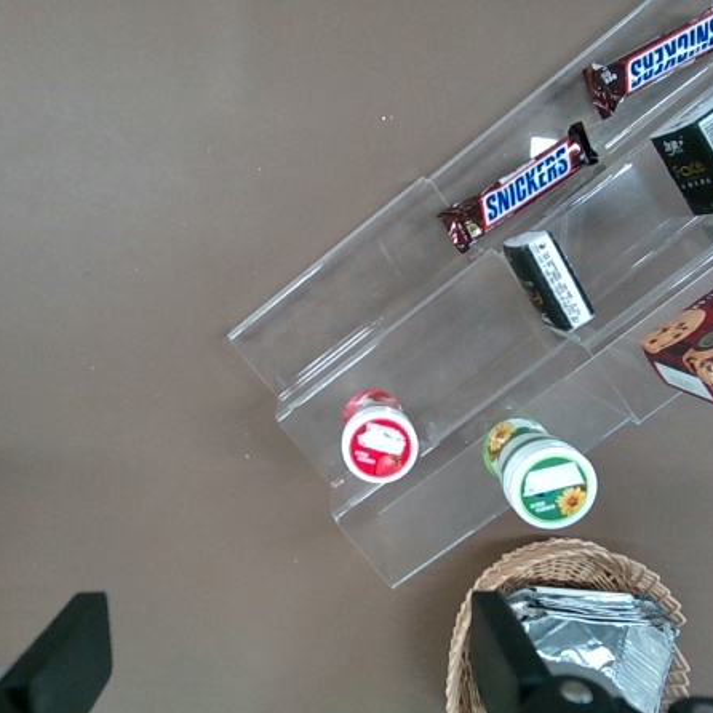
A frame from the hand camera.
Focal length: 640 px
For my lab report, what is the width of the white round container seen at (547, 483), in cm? 4.8 cm
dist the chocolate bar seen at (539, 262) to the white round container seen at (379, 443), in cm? 16.6 cm
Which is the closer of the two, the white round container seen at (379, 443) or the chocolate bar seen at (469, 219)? the white round container
